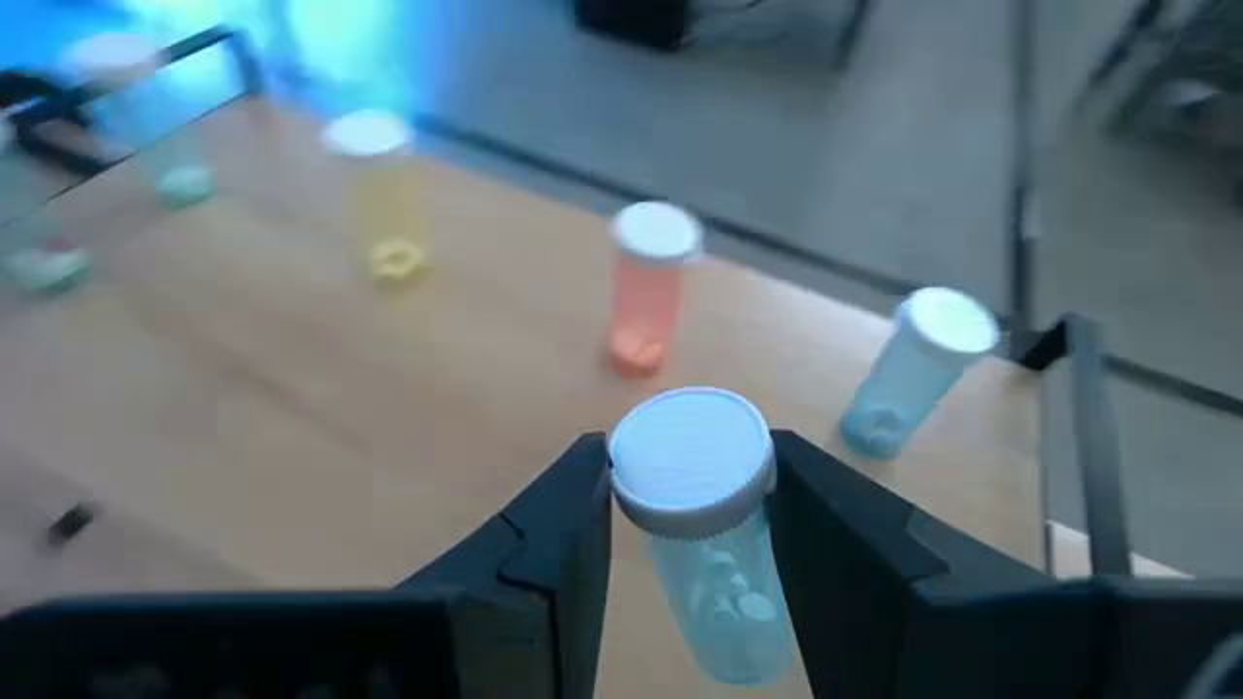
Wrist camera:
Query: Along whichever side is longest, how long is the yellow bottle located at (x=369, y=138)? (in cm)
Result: 6.5 centimetres
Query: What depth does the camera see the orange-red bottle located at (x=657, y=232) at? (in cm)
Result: 19.6 centimetres
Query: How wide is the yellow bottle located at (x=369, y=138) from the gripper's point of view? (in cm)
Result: 2.5 centimetres
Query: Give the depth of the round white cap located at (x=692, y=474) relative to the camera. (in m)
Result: 0.098 metres
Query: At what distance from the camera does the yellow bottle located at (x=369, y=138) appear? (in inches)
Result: 8.2 inches
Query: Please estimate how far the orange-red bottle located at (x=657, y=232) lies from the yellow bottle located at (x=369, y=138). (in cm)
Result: 10.2 centimetres
